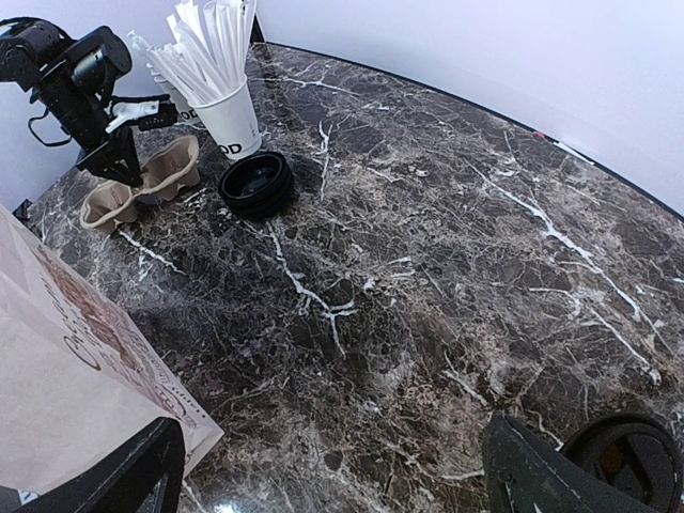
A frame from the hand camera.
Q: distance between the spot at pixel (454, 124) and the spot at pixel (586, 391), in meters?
0.379 meters
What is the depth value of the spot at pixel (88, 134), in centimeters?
37.8 centimeters
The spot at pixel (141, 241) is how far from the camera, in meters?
0.468 meters
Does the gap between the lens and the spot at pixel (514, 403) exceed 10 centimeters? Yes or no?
yes
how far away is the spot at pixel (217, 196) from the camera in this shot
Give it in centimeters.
48.3 centimeters
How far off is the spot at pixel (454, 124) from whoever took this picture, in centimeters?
47.3 centimeters
